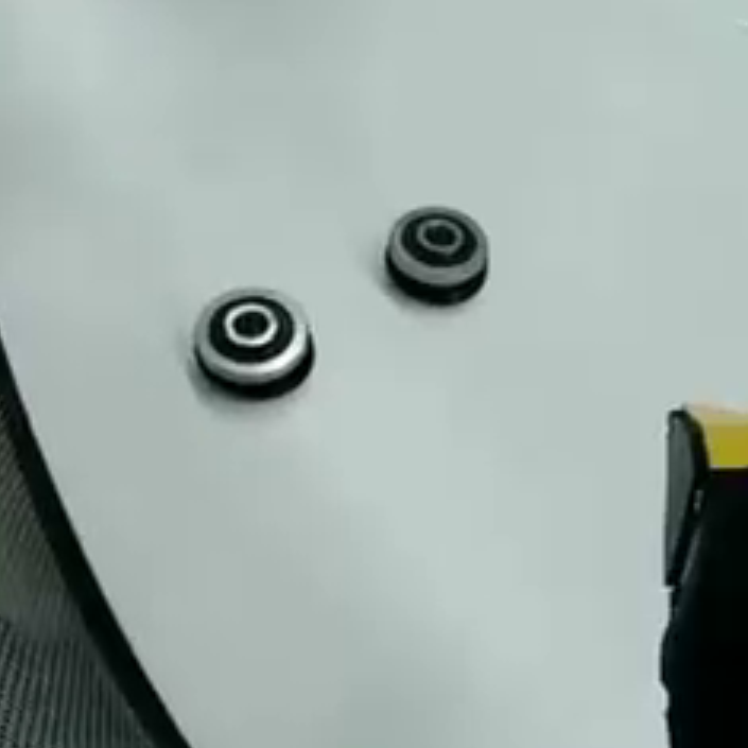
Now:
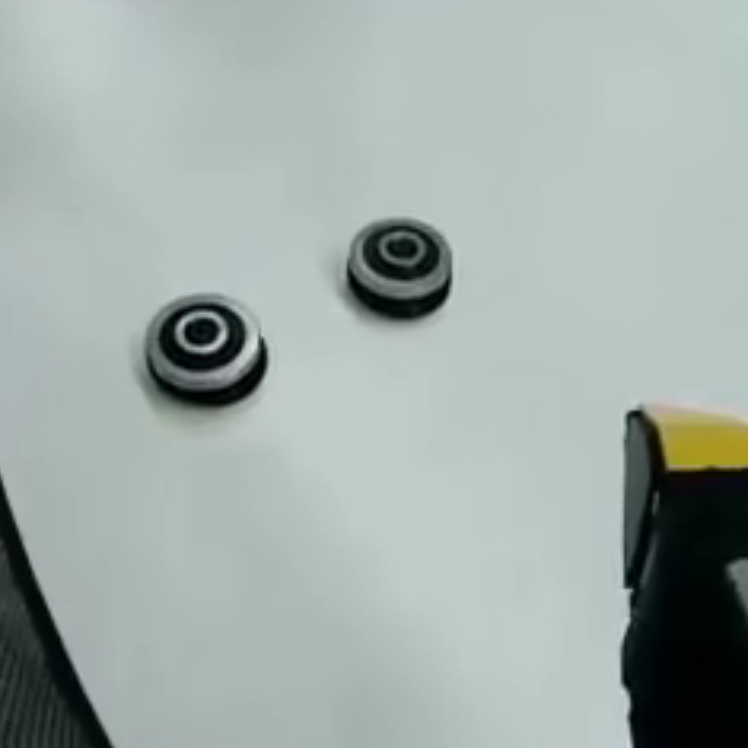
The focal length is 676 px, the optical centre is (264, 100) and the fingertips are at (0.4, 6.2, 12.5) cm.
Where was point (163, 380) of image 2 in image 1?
[214, 373]
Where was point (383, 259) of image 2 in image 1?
[422, 246]
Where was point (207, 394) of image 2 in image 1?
[257, 387]
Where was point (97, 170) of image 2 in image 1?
[124, 167]
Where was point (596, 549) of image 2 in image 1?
[634, 547]
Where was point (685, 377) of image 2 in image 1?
[716, 366]
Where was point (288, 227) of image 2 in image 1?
[315, 220]
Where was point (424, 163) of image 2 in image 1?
[449, 153]
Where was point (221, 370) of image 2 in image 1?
[270, 363]
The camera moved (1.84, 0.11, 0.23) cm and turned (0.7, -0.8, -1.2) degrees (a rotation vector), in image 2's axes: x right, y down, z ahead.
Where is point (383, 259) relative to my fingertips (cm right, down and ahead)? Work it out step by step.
Same point in image 1: (422, 246)
Lens distortion: small
With the camera's turn undone = (422, 246) rotated by (-0.7, 0.8, 1.2) degrees = (429, 259)
Parallax in x = 429 - 383 = 46 px
Pixels from centre = 429 - 264 = 165 px
Depth = (focal length × move right - pixels from centre × move ahead) / parallax = (676 × 1.84 - 165 × 0.23) / 46 = (1243.84 - 37.95) / 46 = 1205.89 / 46 = 26.2 cm
Right of the camera ≈ 4.7 cm
Down from the camera ≈ 6.3 cm
From the fingertips = (right, down, depth) - fingertips = (4.7, 6.3, 26.2) - (0.4, 6.2, 12.5) = (4.3, 0.1, 13.7) cm
Would the fingertips close on that exact spot? no
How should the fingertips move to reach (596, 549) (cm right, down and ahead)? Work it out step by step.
Same point in image 1: (634, 547)
Lens distortion: too large to triangulate
Depth by eye ≈ 16.3 cm
Right of the camera ≈ 10.7 cm
Down from the camera ≈ 14.5 cm
From the fingertips = (right, down, depth) - fingertips = (10.7, 14.5, 16.3) - (0.4, 6.2, 12.5) = (10.3, 8.3, 3.8) cm
Would the fingertips close on that exact spot? no
